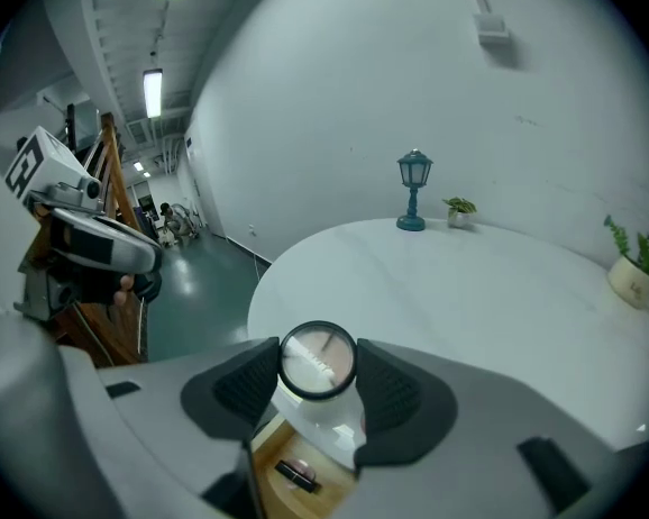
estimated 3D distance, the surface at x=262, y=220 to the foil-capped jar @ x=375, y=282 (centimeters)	Foil-capped jar not visible
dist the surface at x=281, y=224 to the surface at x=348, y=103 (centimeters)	88.7
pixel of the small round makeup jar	x=317, y=363
